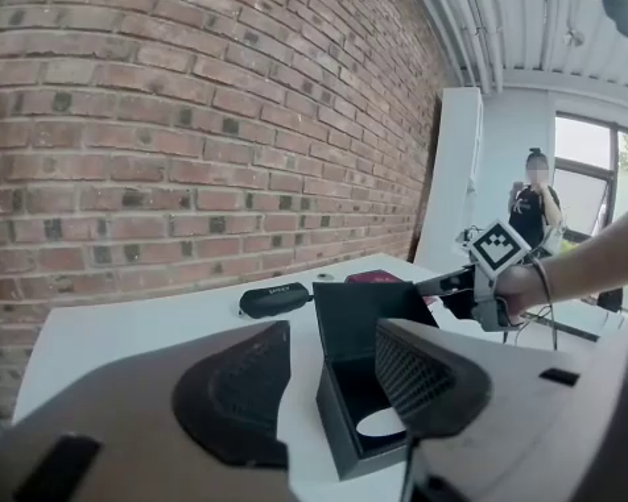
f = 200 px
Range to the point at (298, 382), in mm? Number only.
294

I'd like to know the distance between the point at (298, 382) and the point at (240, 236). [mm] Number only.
367

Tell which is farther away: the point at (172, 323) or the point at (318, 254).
point at (318, 254)

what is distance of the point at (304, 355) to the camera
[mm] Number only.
351

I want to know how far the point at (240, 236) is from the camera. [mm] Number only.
510

